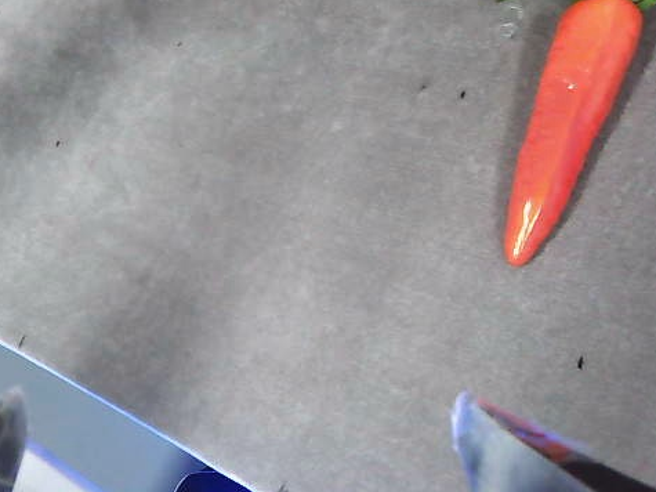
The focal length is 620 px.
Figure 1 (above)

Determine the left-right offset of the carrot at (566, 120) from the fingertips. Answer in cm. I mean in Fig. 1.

right by 15.6 centimetres

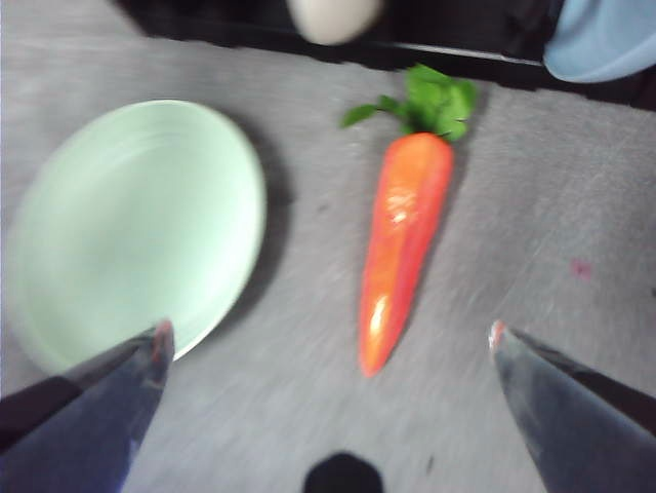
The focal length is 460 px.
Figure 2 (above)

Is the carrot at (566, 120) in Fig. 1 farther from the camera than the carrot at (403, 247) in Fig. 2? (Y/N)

Y

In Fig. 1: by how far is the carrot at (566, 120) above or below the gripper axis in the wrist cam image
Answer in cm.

up by 4.0 centimetres

